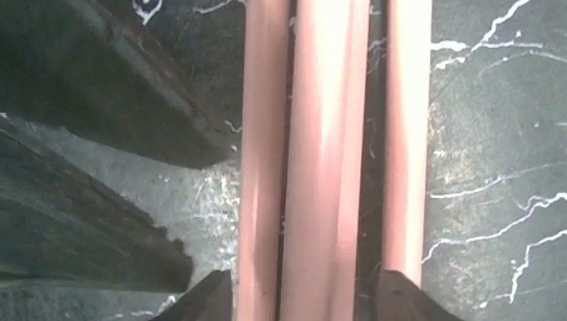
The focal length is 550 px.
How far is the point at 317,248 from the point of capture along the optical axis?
0.130 m

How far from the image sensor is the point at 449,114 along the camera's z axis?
0.176m

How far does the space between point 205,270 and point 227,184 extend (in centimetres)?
3.2

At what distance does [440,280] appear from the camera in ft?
0.600

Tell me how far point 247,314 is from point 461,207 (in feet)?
0.260

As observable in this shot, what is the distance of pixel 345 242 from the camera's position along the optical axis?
0.452 feet

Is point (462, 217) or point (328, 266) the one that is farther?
point (462, 217)

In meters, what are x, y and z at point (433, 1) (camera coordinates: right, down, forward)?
(0.047, -0.050, 0.173)

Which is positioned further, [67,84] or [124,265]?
[67,84]

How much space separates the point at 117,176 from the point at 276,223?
6.8cm

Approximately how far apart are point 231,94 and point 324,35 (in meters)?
0.063

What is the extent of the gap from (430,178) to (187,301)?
0.324 feet

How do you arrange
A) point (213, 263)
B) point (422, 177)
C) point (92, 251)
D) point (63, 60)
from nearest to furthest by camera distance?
point (92, 251) → point (63, 60) → point (422, 177) → point (213, 263)

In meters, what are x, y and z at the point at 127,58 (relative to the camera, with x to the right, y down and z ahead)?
(-0.031, -0.020, 0.112)

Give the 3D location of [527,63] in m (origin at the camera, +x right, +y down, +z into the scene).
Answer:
(0.078, -0.031, 0.171)

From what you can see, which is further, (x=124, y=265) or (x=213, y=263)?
(x=213, y=263)

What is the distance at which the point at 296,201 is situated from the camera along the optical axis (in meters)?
0.132

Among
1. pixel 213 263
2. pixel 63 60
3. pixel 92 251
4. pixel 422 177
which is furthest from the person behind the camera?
pixel 213 263

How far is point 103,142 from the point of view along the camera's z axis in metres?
0.132

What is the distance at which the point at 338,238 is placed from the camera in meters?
0.134

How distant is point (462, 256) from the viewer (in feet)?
0.594

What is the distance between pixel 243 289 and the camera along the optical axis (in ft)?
0.520
